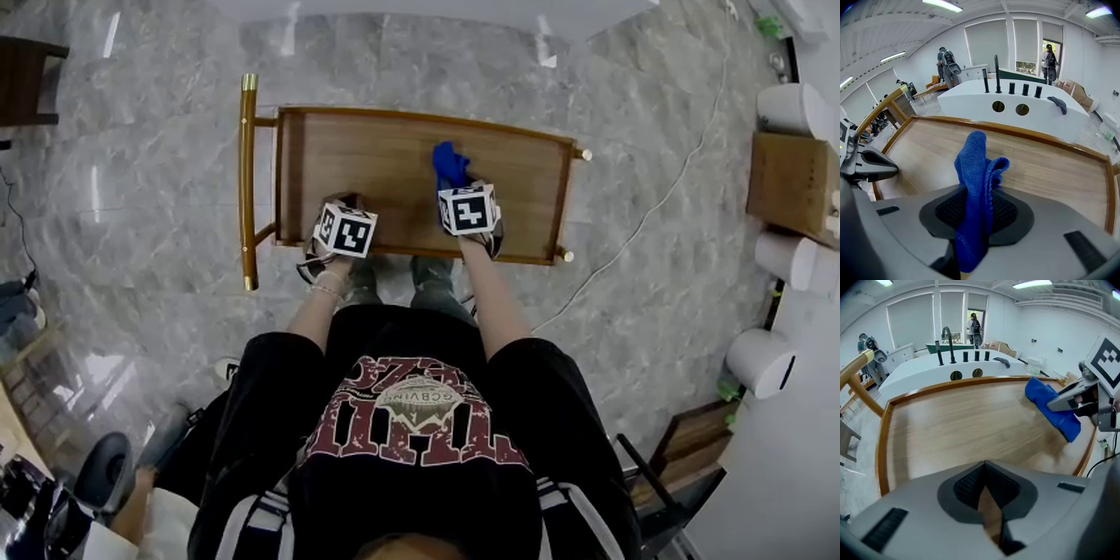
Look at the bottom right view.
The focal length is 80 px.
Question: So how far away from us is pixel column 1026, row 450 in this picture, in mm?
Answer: 119 millimeters

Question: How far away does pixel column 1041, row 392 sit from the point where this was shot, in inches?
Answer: 6.0 inches

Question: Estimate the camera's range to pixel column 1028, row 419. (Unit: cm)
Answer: 15.2 centimeters

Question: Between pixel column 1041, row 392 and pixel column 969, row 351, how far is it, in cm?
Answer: 114.7 centimeters

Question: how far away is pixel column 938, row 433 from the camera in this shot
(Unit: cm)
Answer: 12.5 centimeters

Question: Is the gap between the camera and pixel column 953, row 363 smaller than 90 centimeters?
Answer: yes

